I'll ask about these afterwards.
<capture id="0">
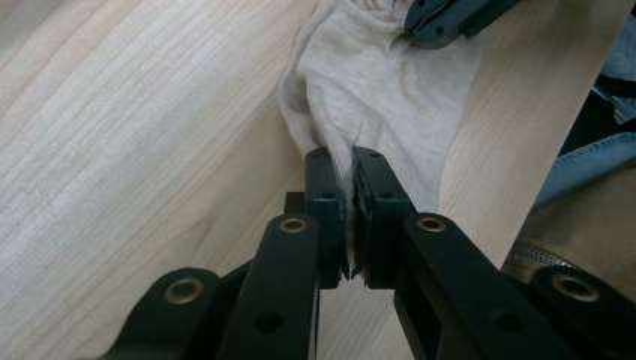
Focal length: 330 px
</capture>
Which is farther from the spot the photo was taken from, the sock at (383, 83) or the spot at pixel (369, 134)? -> the sock at (383, 83)
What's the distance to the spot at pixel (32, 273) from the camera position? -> 116 mm
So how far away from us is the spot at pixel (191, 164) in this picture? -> 135 mm
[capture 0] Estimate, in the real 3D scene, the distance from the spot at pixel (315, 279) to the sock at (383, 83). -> 122 mm
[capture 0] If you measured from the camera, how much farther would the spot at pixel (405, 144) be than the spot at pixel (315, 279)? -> 93 mm
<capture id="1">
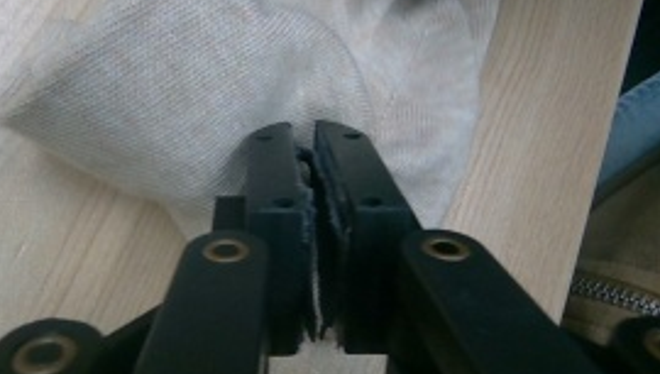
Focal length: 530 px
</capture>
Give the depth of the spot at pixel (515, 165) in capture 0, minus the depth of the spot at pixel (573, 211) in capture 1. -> 27 mm
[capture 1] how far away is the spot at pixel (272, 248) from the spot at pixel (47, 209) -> 57 mm
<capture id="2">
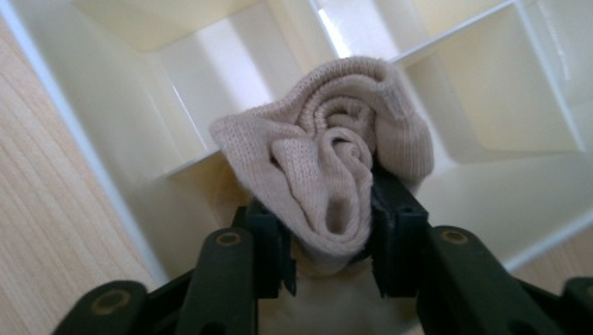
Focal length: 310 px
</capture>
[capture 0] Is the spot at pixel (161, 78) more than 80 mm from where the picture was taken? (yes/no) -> yes
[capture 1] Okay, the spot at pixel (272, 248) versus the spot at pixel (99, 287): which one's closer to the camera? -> the spot at pixel (272, 248)
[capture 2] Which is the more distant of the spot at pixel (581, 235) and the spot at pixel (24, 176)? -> the spot at pixel (581, 235)
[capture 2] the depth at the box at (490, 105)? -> 130 mm
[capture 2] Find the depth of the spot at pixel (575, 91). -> 147 mm
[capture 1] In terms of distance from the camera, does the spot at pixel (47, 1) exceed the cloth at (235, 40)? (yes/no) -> yes
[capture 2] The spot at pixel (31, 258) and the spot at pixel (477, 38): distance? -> 210 mm
